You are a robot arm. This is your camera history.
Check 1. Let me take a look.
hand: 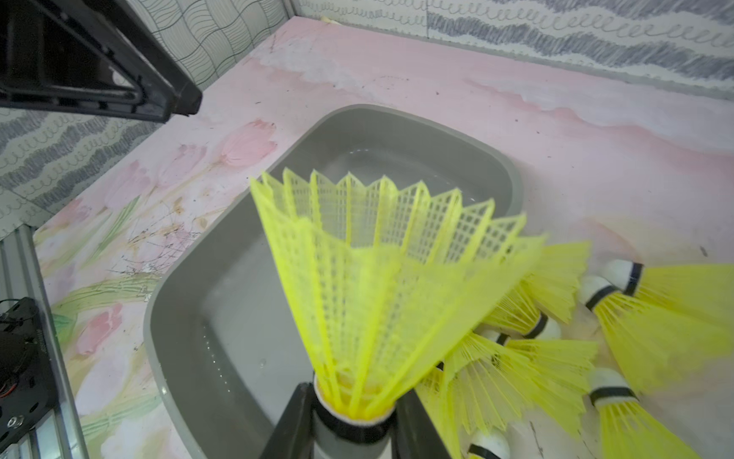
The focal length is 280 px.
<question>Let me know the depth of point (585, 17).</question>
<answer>Point (585, 17) sits about 39.0cm away.</answer>
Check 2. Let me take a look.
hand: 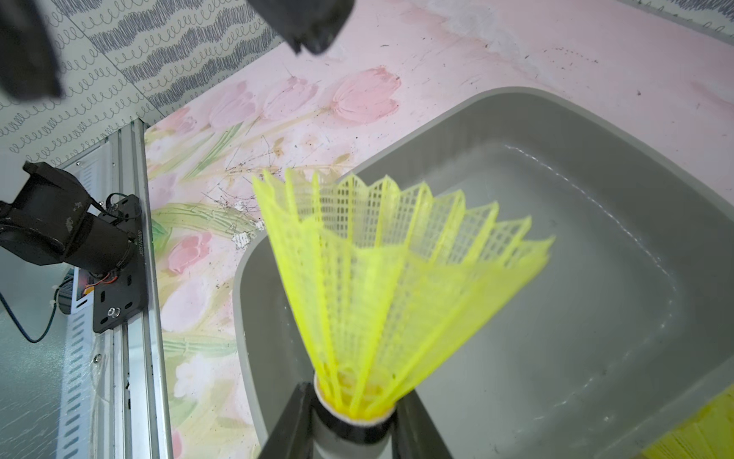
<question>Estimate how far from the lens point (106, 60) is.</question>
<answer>Roughly 46.3cm.</answer>
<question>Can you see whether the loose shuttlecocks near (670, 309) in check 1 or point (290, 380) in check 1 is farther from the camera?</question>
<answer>Point (290, 380) in check 1 is further away.</answer>
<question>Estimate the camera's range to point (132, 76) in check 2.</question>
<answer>49.6cm from the camera.</answer>
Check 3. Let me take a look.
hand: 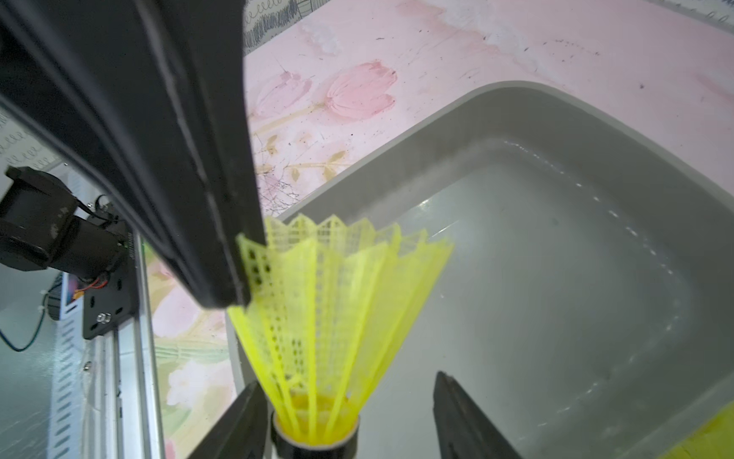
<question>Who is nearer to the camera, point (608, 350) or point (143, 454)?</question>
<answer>Going with point (608, 350).</answer>
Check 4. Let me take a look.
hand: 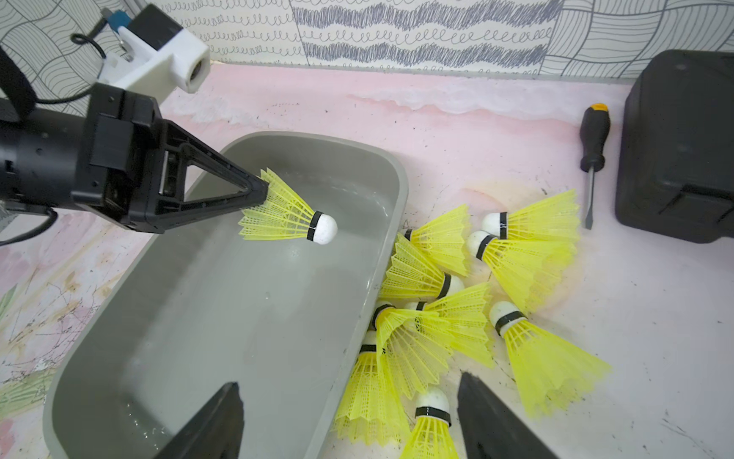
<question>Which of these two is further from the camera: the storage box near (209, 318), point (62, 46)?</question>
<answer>Probably point (62, 46).</answer>
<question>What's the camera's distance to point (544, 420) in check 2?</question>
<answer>Estimated at 21.6cm.</answer>
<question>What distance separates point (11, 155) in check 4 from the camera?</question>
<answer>Looks like 14.1cm.</answer>
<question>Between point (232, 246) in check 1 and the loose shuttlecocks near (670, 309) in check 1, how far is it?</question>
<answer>My estimate is 39.7cm.</answer>
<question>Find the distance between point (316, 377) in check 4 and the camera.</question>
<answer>I'd say 26.0cm.</answer>
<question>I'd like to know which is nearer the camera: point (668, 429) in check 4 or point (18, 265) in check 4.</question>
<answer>Point (668, 429) in check 4, I think.</answer>
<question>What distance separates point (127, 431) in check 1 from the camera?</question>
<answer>27.5cm or so.</answer>
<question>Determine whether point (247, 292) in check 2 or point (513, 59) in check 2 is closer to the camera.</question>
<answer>It looks like point (247, 292) in check 2 is nearer.</answer>
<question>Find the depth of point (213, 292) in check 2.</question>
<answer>About 33.1cm.</answer>
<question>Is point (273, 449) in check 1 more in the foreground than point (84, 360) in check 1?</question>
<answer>Yes.</answer>
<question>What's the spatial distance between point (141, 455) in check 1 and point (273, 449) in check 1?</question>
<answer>I get 32.5cm.</answer>
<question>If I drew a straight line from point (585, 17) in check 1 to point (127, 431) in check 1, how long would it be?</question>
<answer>Best guess: 70.5cm.</answer>
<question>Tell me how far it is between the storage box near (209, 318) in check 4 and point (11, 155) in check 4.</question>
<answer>roughly 21.2cm</answer>
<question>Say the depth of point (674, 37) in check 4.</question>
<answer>Roughly 37.4cm.</answer>
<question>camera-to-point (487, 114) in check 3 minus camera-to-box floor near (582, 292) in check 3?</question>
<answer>5.4cm.</answer>
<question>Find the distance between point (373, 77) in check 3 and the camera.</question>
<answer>Somewhere near 42.1cm.</answer>
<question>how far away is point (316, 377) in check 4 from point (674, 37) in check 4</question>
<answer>Close to 55.6cm.</answer>
